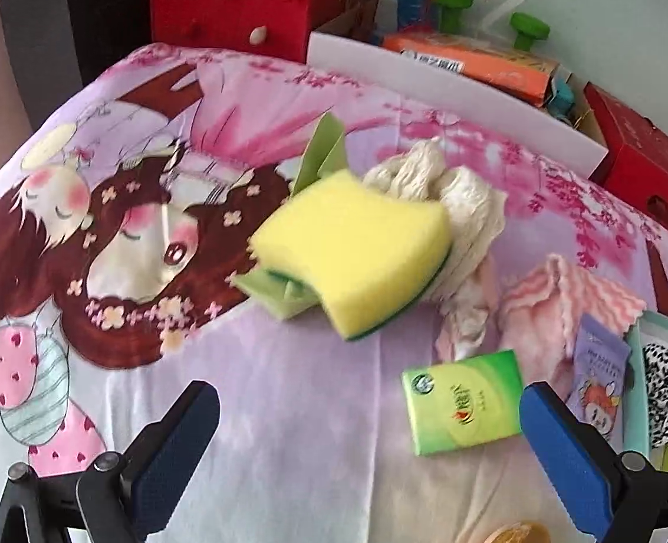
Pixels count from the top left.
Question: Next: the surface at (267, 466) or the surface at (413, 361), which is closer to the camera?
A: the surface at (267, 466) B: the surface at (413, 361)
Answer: A

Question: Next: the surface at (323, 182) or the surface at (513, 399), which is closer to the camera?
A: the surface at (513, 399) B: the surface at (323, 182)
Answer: A

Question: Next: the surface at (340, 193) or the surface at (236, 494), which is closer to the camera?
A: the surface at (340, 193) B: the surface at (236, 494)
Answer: B

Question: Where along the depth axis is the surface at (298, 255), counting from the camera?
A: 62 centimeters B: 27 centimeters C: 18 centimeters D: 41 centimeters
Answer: C

